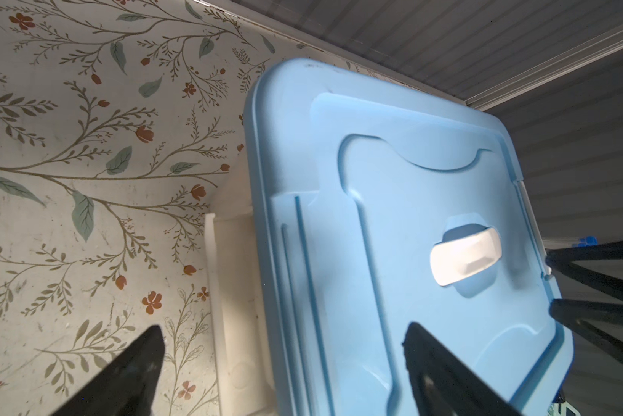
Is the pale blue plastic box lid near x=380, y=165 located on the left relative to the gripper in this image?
No.
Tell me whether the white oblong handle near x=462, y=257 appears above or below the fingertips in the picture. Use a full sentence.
The white oblong handle near x=462, y=257 appears above the fingertips in the picture.
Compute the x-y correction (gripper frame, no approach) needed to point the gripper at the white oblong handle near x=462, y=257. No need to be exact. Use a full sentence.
To center the white oblong handle near x=462, y=257 on the tool axis, the gripper moves 13 cm right and 3 cm down.
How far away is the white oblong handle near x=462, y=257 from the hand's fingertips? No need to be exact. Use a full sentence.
The distance separating the white oblong handle near x=462, y=257 from the fingertips is 15 cm.
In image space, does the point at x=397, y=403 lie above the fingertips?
No.
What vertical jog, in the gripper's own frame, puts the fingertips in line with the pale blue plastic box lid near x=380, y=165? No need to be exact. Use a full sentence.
The TCP, moving up or down in the gripper's own frame to center on the pale blue plastic box lid near x=380, y=165, needs to go 3 cm up.
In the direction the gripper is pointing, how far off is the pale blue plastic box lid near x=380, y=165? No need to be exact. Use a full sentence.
Moving straight along its axis, the tool tip reaches the level of the pale blue plastic box lid near x=380, y=165 after 8 cm.
